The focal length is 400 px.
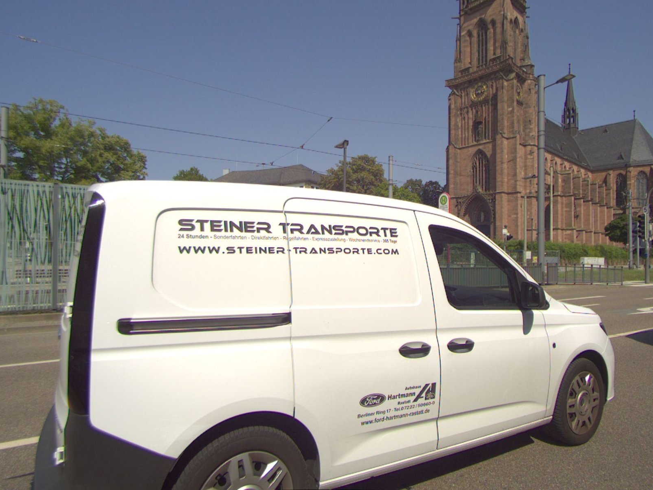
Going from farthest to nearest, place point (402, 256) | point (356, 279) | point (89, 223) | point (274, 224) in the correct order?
point (402, 256), point (356, 279), point (274, 224), point (89, 223)

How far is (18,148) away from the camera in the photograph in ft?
180

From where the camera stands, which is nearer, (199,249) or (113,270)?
(113,270)

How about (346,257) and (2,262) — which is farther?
(2,262)

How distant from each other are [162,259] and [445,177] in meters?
79.3

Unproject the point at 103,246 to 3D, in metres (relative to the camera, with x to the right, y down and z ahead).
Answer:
(-0.92, 0.01, 1.66)

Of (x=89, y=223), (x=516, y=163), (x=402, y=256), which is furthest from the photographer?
(x=516, y=163)

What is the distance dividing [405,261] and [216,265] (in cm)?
108

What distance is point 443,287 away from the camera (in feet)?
8.43

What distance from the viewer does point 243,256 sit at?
194 centimetres

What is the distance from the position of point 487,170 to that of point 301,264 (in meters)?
75.2

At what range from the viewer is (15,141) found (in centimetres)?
4891

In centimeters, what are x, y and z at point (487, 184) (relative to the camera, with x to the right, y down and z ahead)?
(2814, -1021, 7034)

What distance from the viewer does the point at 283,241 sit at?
6.71 ft

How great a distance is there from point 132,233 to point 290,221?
2.46ft

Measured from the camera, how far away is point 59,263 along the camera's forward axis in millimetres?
1552

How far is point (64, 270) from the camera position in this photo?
63.3 inches

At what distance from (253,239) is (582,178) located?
91306 mm

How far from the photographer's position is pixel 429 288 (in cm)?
241

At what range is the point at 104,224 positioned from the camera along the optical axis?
1668 millimetres

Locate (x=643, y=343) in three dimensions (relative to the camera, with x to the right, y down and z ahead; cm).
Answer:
(513, 153, 645)

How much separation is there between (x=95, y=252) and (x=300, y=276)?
2.92 ft

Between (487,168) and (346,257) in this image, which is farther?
(487,168)
